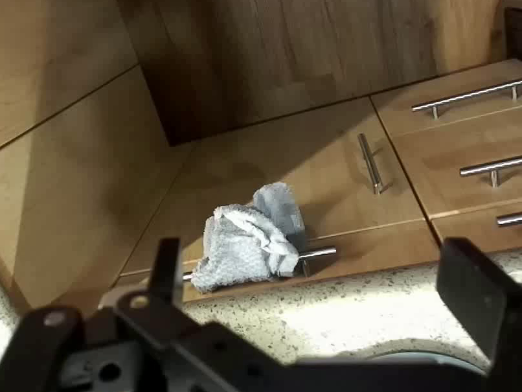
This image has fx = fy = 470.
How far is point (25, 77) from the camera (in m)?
0.69
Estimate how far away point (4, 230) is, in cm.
58.4
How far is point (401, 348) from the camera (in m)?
0.46
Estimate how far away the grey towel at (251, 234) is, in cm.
55.6
